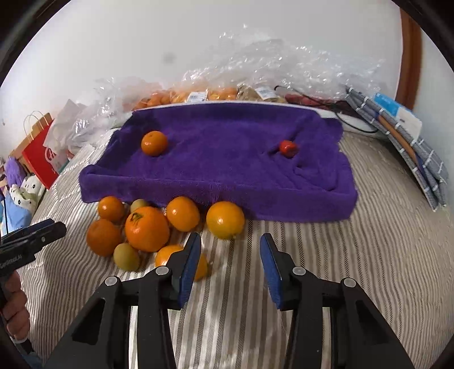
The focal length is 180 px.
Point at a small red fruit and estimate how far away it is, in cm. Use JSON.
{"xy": [288, 148], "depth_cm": 20.9}
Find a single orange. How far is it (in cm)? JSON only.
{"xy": [154, 143], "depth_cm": 22.9}
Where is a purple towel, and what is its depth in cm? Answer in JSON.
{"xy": [227, 159], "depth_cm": 22.5}
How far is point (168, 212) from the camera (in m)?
0.15
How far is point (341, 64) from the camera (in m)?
0.28
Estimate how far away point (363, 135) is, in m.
0.28
